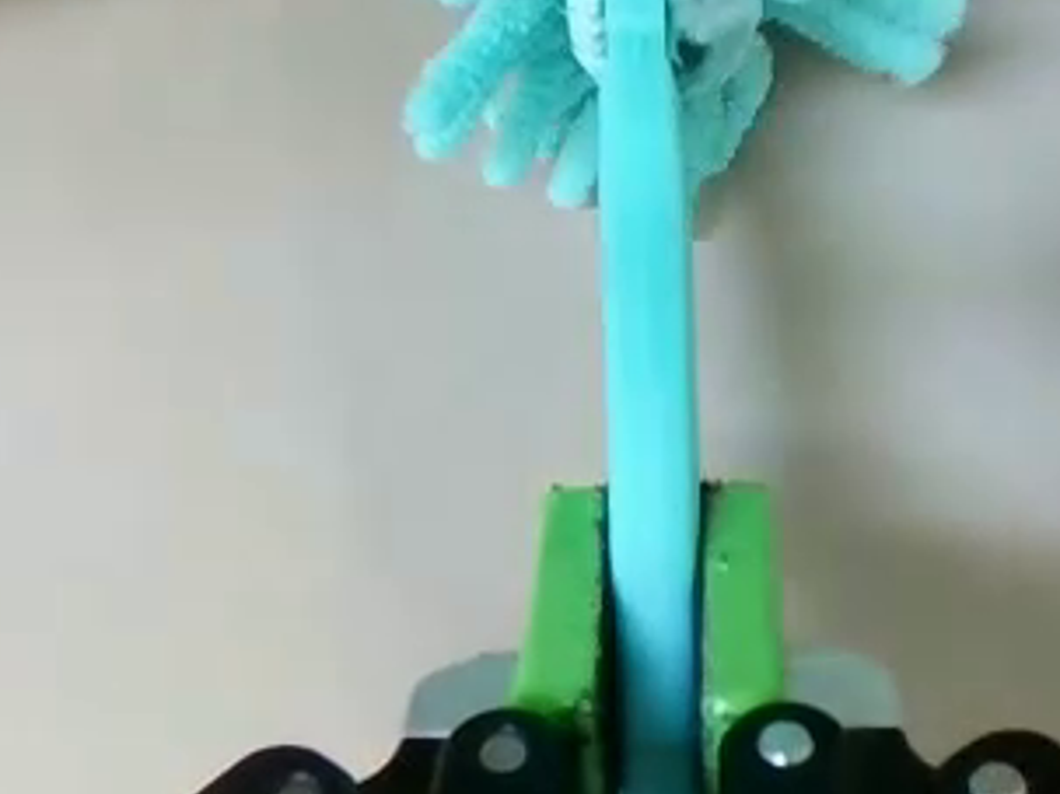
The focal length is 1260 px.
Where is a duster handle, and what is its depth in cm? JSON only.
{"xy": [652, 351], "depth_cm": 13.3}
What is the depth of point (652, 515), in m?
0.13
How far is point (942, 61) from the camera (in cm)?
18.5
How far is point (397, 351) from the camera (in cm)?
21.7
